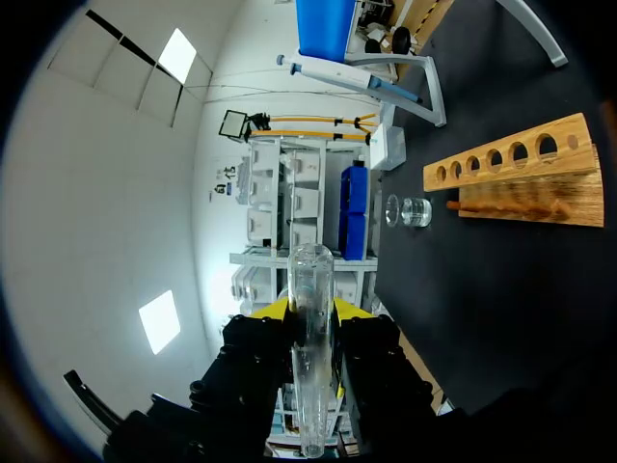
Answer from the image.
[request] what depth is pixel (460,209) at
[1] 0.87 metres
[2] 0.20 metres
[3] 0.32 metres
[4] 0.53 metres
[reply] 2
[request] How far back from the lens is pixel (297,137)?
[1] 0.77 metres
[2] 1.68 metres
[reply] 2
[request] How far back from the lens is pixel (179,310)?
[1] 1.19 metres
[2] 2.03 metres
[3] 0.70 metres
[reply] 2
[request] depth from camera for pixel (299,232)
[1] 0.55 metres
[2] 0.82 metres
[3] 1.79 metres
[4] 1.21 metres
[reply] 3
